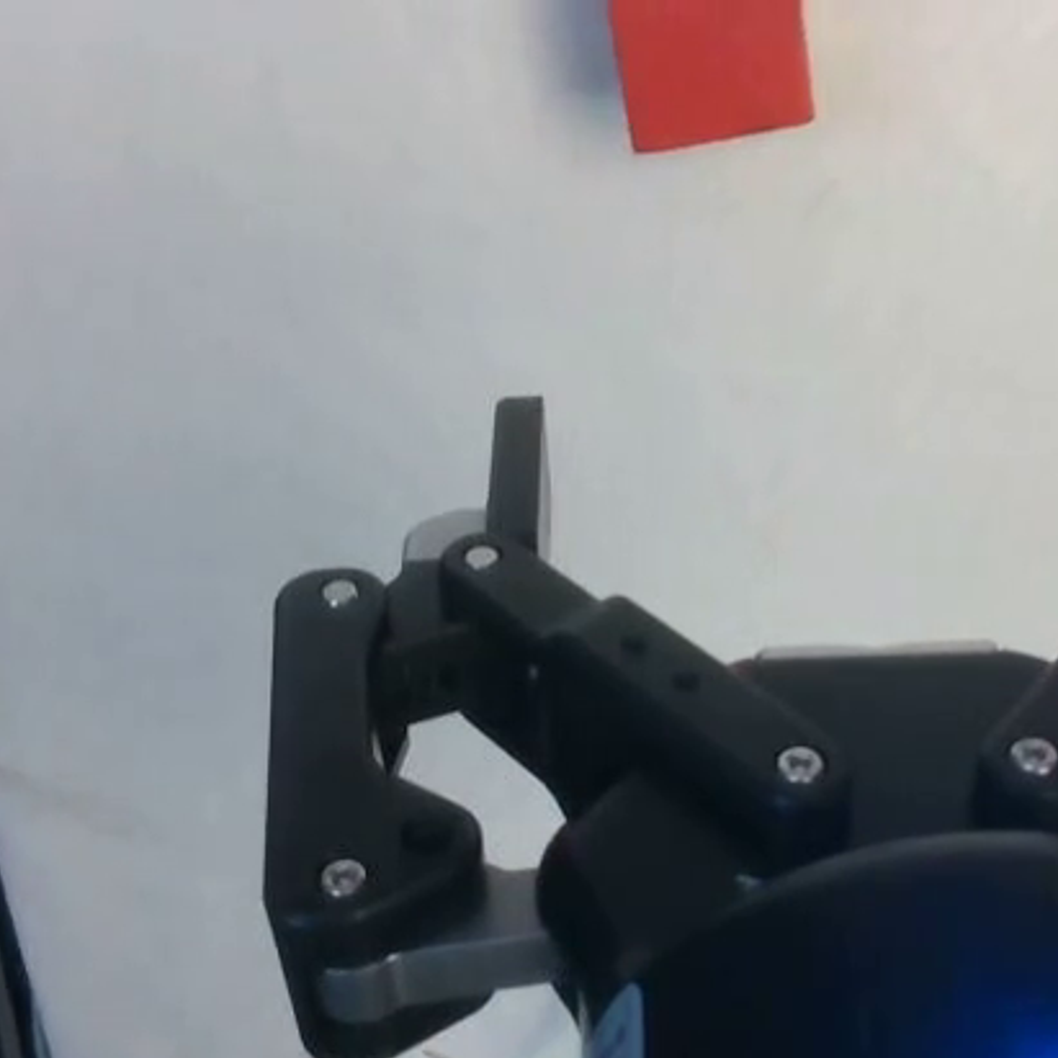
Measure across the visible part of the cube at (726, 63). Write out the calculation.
Real size ≈ 4.8 cm
Opposite edges: (620, 78), (806, 53)
Size in the image = √((806 − 620)² + (78 − 53)²) = 188 px
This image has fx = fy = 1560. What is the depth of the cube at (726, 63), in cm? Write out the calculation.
Depth = focal length × real size / size in the image = 1560 × 4.8 / 188 = 39.8 cm
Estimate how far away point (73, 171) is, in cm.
48.0
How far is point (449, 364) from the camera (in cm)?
52.1
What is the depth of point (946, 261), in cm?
50.0
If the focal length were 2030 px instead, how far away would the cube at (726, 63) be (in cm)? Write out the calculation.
Depth = focal length × real size / size in the image = 2030 × 4.8 / 188 = 51.8 cm
